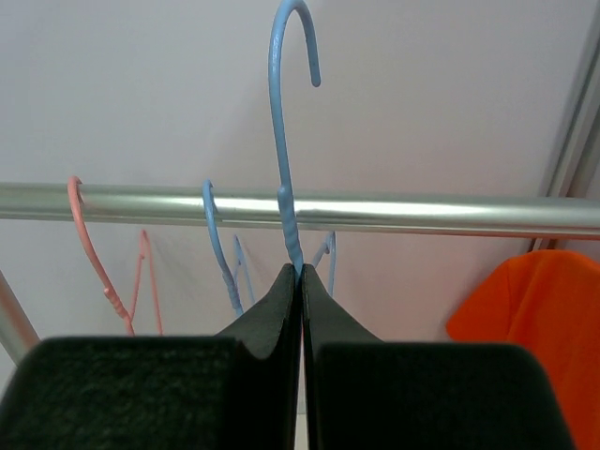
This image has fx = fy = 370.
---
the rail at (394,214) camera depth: 17 centimetres
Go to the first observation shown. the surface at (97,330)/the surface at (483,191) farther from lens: the surface at (97,330)
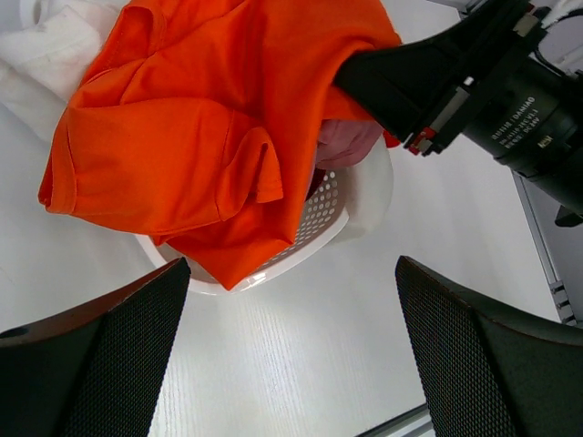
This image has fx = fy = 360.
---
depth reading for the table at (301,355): 42 centimetres
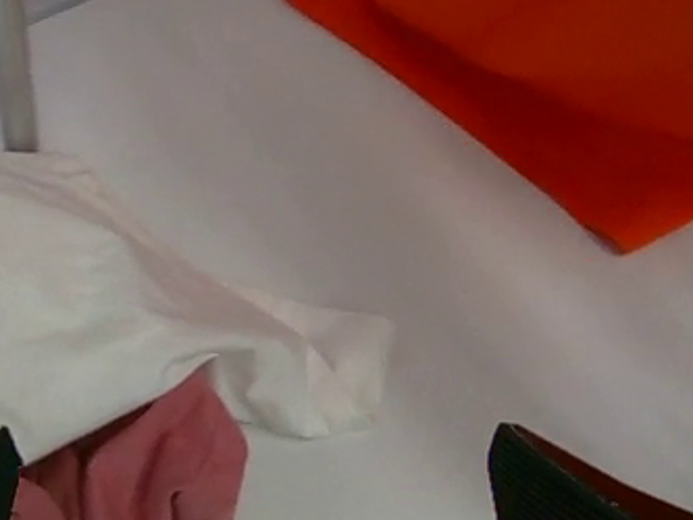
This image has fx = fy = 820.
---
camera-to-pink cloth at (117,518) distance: 40 centimetres
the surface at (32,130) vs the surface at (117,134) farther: the surface at (117,134)
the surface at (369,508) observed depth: 50 centimetres
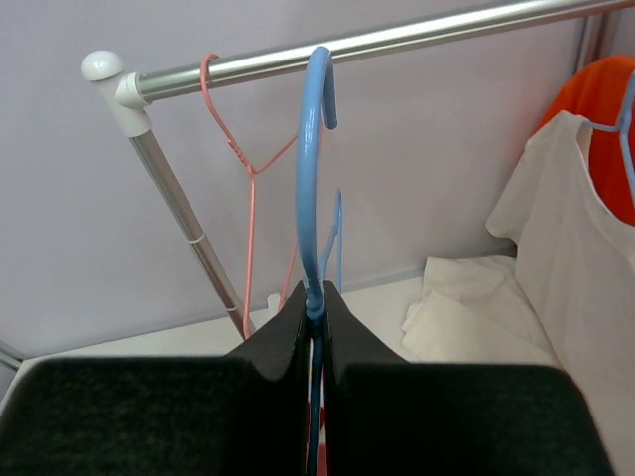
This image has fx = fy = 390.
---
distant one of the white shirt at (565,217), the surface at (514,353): the surface at (514,353)
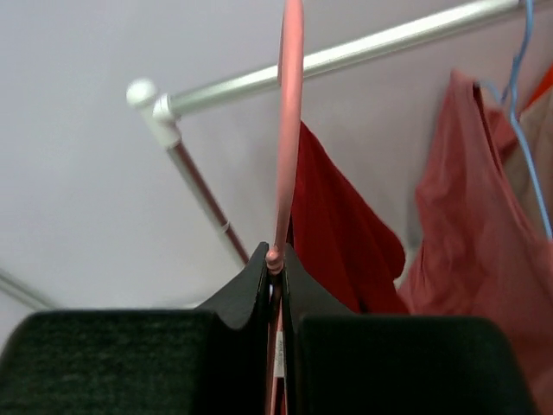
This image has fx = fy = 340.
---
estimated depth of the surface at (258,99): 52 centimetres
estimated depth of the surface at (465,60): 49 centimetres
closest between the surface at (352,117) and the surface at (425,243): the surface at (352,117)
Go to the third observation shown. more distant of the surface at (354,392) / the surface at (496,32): the surface at (496,32)
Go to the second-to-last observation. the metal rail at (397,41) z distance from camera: 26 centimetres
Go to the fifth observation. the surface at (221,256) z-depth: 77 centimetres
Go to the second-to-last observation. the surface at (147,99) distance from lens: 30 centimetres
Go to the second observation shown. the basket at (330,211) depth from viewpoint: 39 centimetres
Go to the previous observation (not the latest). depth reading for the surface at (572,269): 44 centimetres
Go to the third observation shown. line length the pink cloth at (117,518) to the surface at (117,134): 34 centimetres
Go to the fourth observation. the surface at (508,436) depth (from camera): 3 centimetres
